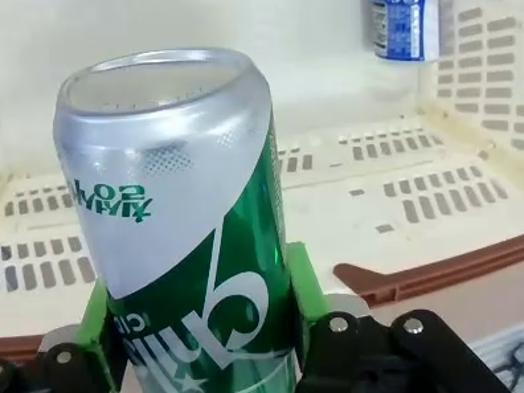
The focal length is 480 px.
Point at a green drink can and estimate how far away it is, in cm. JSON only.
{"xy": [166, 136], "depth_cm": 8.8}
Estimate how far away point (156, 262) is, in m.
0.098
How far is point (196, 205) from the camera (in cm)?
9.3
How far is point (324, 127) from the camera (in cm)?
39.5
